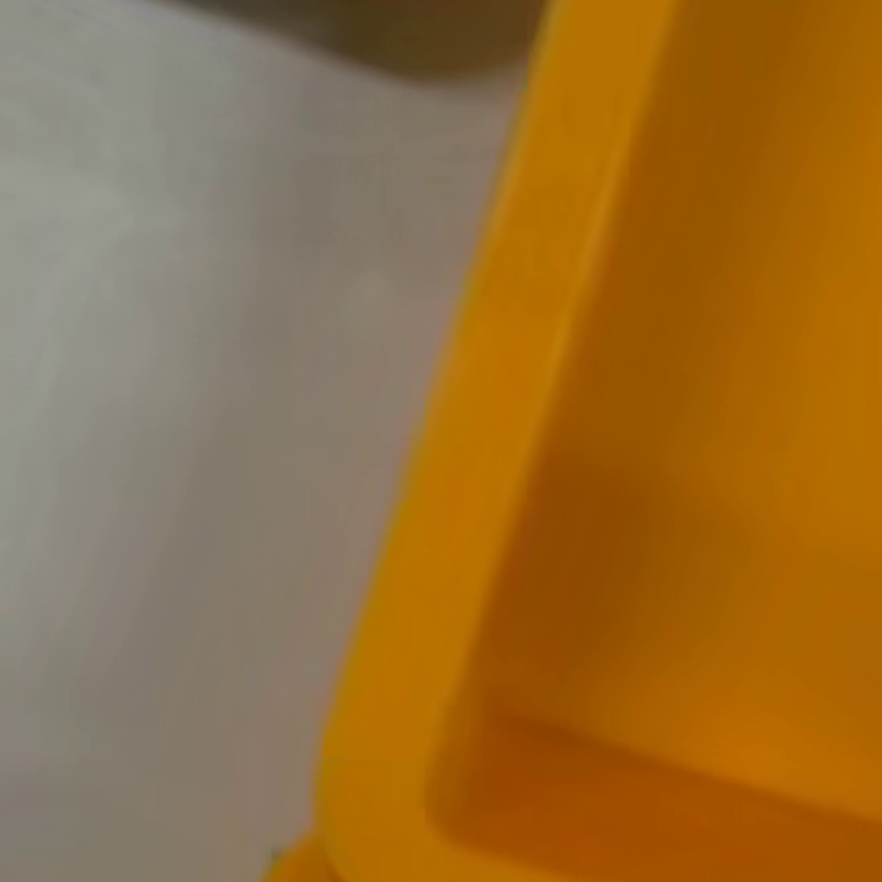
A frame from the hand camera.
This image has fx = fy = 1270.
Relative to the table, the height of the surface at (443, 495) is 6.4cm.
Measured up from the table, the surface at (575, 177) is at 6.5cm.
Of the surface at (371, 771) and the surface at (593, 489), the surface at (371, 771) is higher.
